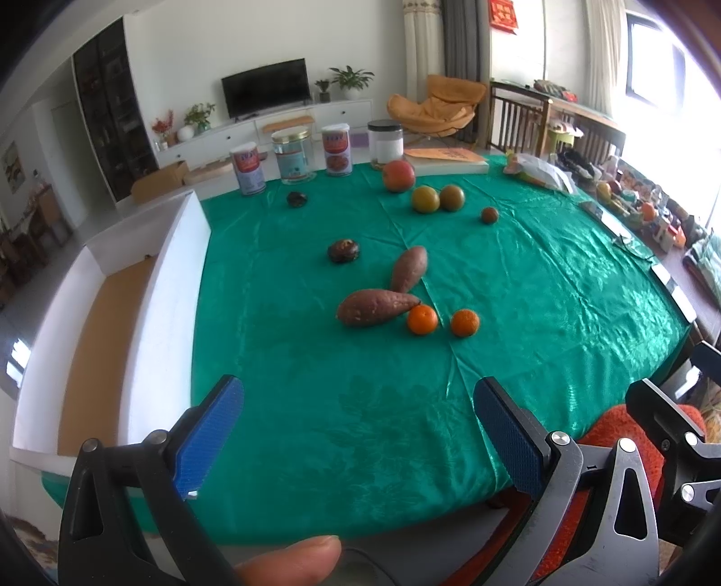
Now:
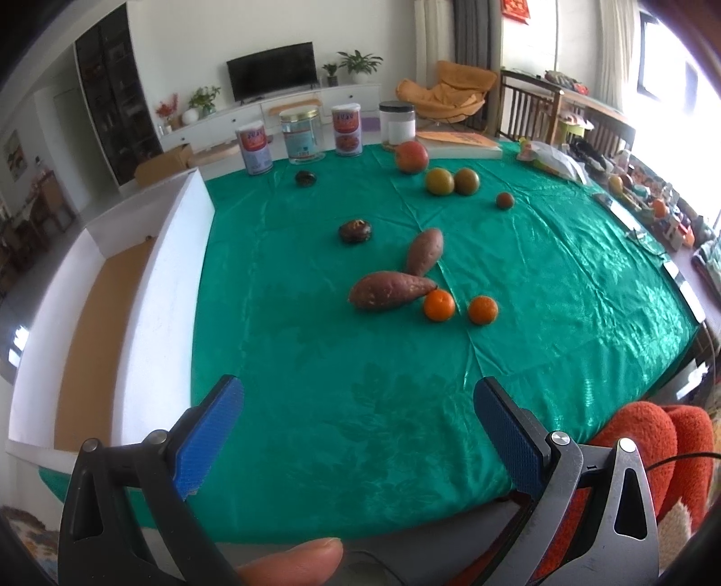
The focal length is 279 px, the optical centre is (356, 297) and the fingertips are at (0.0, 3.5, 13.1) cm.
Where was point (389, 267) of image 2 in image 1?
[374, 284]
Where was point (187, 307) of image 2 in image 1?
[185, 325]
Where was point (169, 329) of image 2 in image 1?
[170, 345]
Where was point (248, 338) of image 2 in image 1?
[244, 353]
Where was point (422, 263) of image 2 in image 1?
[406, 281]
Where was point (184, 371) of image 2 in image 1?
[184, 385]
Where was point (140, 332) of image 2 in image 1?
[142, 348]
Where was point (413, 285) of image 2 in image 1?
[397, 301]
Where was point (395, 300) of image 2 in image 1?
[379, 316]
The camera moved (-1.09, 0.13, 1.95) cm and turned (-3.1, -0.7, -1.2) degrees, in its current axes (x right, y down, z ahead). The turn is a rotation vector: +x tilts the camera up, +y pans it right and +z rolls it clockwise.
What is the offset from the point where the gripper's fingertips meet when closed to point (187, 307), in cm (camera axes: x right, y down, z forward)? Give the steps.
Match in image 1: (185, 325)
Lens distortion: too large to triangulate
Depth ≈ 28.6 cm
Right of the camera ≈ -20.1 cm
Down from the camera ≈ 1.2 cm
Offset = (right, down, depth) - fingertips = (-20.1, 1.2, 28.6) - (0.0, 3.5, 13.1) = (-20.1, -2.3, 15.5) cm
Between the fingers? no
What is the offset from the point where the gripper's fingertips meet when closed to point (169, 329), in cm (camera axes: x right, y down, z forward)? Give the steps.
Match in image 1: (170, 345)
Lens distortion: too large to triangulate
Depth ≈ 23.2 cm
Right of the camera ≈ -18.7 cm
Down from the camera ≈ 3.2 cm
Offset = (right, down, depth) - fingertips = (-18.7, 3.2, 23.2) - (0.0, 3.5, 13.1) = (-18.7, -0.3, 10.1) cm
Between the fingers? no
